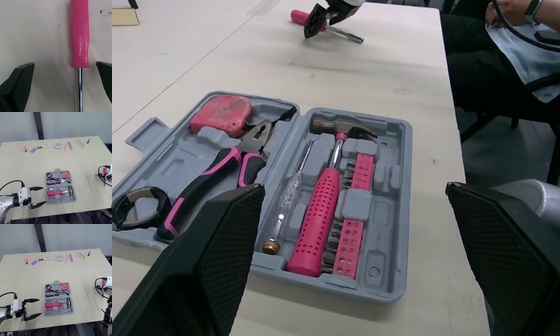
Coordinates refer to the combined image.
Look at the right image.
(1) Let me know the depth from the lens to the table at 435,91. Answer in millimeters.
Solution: ~398 mm
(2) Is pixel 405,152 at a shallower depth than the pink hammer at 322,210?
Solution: no
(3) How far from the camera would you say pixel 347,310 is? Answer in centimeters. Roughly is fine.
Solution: ~19 cm
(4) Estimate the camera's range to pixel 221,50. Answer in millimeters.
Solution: ~470 mm
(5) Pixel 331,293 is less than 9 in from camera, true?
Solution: yes
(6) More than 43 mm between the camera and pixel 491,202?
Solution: yes
